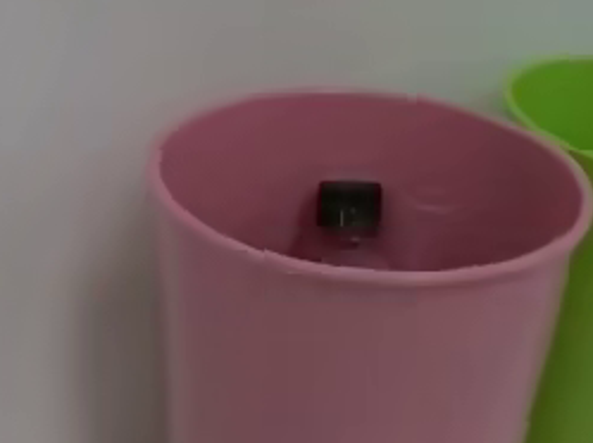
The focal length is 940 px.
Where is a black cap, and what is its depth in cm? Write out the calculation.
Location: (360, 210)
Endpoints: (317, 209), (379, 209)
Span in the image = 379 - 317 = 62 px
Actual span ≈ 2.7 cm
Distance from the camera = focal length · actual span / span in the image = 940 · 2.7 / 62 = 40.9 cm
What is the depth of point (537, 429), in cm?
45.7
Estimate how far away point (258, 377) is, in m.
0.32
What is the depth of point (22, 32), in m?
0.36
